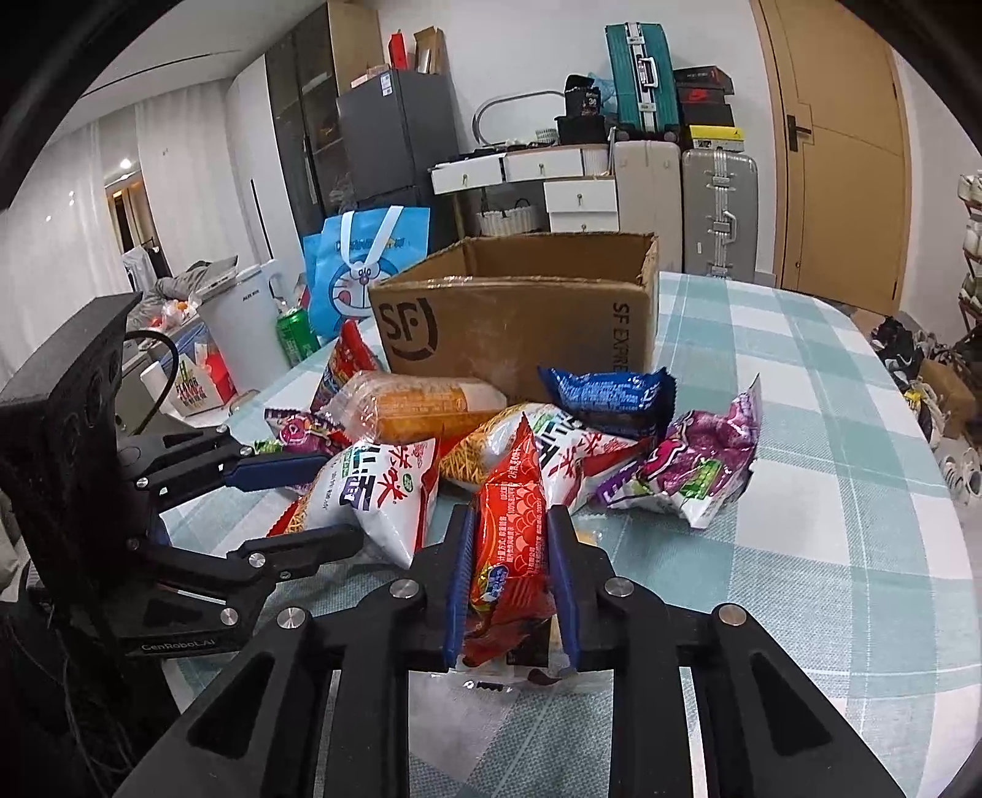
> Which of the checked tablecloth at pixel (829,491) or the red snack packet at pixel (510,528) is the shorter distance from the camera?
(A) the checked tablecloth
(B) the red snack packet
B
> Work out how far the open SF cardboard box is from the camera's viewpoint.
(A) 464 mm
(B) 216 mm
(C) 101 mm
B
> Verify: width of the blue packet at pixel (608,393) > 50 mm?
(A) No
(B) Yes
A
